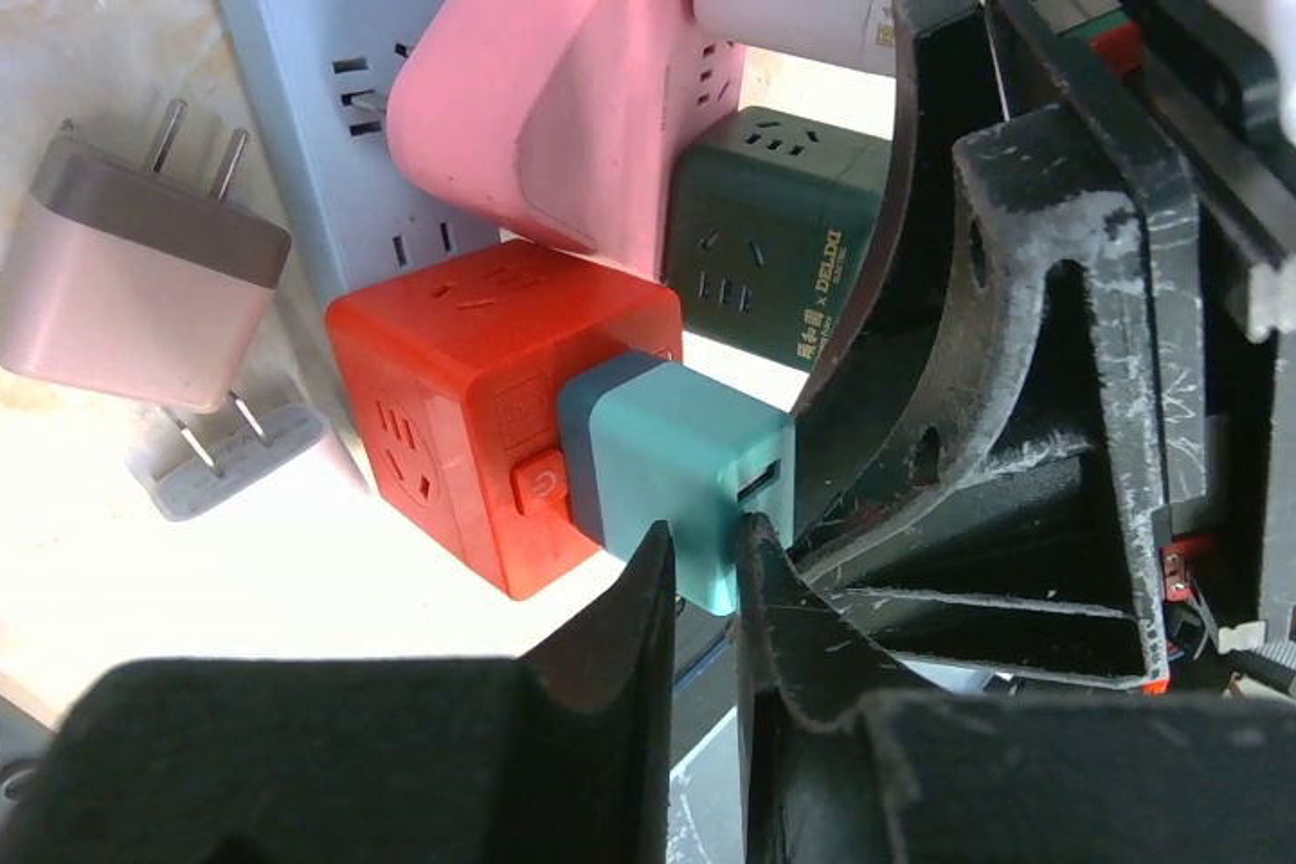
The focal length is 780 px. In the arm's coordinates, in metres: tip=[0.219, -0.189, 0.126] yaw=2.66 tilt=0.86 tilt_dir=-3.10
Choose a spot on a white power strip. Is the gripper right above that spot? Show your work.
White power strip: at (321, 49)
Where the gripper would land: (707, 533)
Offset right in the image ~ -0.019 m
Offset up in the image ~ 0.082 m
Image right, in the arm's axes = (cos(yaw), sin(yaw)) = (cos(2.66), sin(2.66)) = (-0.886, 0.463)
Image up, in the arm's axes = (-sin(yaw), cos(yaw)) = (-0.463, -0.886)
Move = offset right * image right + offset up * image up = -0.019 * (-0.886, 0.463) + 0.082 * (-0.463, -0.886) = (-0.021, -0.081) m
Goal = tip + move = (0.219, -0.189) + (-0.021, -0.081) = (0.198, -0.270) m
Length of the move = sqrt((-0.021)**2 + (-0.081)**2) = 0.084 m
Lined up (within 0.02 m)? 0.084 >= 0.02, so no
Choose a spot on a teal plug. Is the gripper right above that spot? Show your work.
Teal plug: at (675, 445)
Where the gripper would land: (707, 533)
Offset right in the image ~ -0.004 m
Offset up in the image ~ 0.018 m
Image right, in the arm's axes = (cos(yaw), sin(yaw)) = (cos(2.66), sin(2.66)) = (-0.886, 0.463)
Image up, in the arm's axes = (-sin(yaw), cos(yaw)) = (-0.463, -0.886)
Move = offset right * image right + offset up * image up = -0.004 * (-0.886, 0.463) + 0.018 * (-0.463, -0.886) = (-0.005, -0.018) m
Goal = tip + move = (0.219, -0.189) + (-0.005, -0.018) = (0.214, -0.207) m
Length of the move = sqrt((-0.005)**2 + (-0.018)**2) = 0.019 m
Lined up (within 0.02 m)? 0.019 < 0.02, so yes
